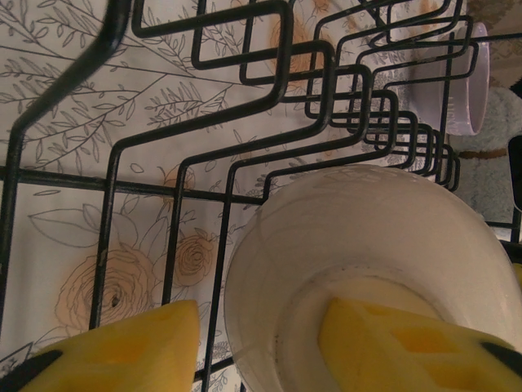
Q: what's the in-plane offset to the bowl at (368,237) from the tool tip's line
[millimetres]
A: Right 29mm, up 20mm.
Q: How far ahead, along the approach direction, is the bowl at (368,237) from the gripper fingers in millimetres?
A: Roughly 9mm.
